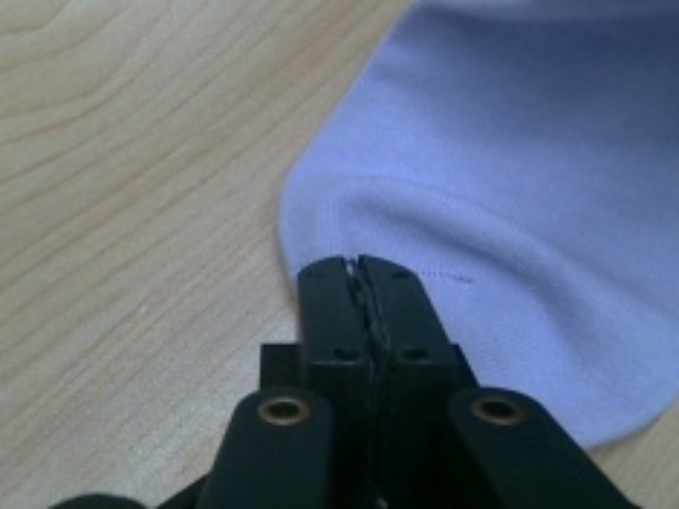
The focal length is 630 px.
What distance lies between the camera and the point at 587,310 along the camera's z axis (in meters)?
0.101

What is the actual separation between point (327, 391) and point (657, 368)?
5.5 centimetres

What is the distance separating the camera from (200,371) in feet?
0.360

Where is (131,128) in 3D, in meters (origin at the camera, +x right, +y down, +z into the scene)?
(-0.045, -0.027, 0.132)

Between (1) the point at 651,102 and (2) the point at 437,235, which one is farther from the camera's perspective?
(1) the point at 651,102

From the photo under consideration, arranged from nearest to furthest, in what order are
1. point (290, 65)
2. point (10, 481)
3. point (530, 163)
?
point (10, 481) < point (530, 163) < point (290, 65)

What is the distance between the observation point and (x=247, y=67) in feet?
0.467

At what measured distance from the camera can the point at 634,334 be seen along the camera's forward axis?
101mm

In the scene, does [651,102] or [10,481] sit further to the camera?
[651,102]

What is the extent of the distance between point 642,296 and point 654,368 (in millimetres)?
12

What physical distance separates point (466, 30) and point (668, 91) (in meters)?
0.043

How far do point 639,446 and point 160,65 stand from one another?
0.121 m

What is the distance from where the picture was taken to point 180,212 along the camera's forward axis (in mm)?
124

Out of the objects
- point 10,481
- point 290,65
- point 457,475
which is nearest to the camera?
point 457,475

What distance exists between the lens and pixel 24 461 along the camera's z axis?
3.93 inches

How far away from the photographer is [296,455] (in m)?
0.063

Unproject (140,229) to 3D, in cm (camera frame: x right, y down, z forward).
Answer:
(-4.0, -0.5, 12.1)

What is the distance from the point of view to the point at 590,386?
0.318 ft

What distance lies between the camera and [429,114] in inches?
5.09

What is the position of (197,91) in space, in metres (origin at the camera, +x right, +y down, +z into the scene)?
(-0.032, -0.036, 0.138)

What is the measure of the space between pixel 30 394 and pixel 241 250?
46 mm

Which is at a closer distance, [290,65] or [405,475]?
[405,475]
